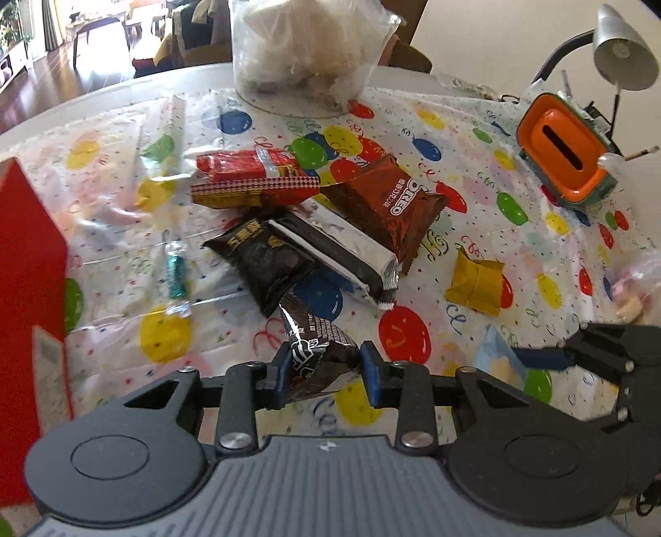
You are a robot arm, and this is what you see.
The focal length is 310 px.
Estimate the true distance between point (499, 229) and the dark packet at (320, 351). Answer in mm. Somewhere around 298mm.
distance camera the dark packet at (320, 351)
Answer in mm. 129mm, roughly.
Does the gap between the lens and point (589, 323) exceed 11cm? Yes
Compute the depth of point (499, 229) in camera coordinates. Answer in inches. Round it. 13in or so.
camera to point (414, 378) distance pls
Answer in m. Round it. Around 0.09m.
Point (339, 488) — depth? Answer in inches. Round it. I'd estimate 2in.
